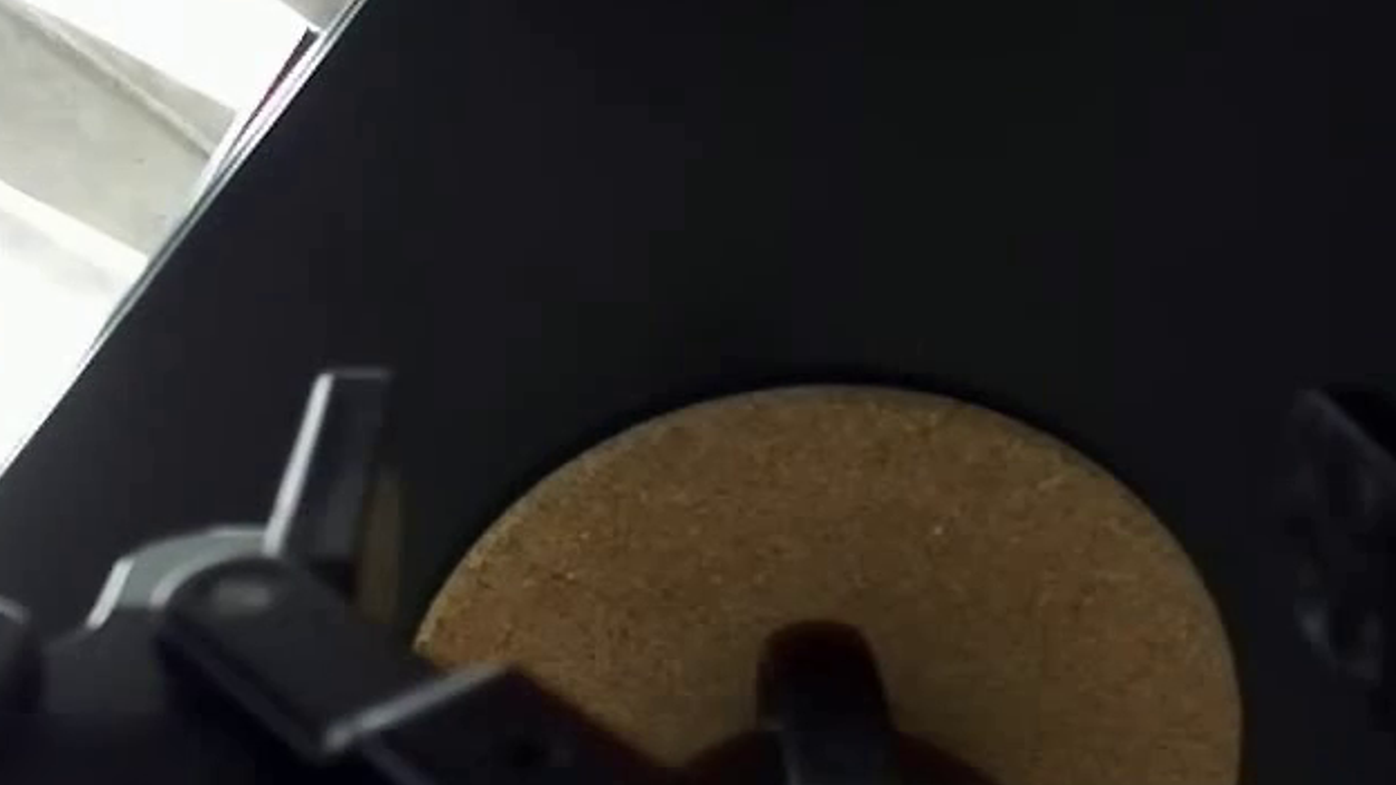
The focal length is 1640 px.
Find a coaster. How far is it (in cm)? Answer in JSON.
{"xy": [929, 519], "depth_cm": 33.0}
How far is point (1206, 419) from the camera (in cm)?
33.3
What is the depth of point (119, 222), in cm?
112.5
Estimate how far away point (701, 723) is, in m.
0.346
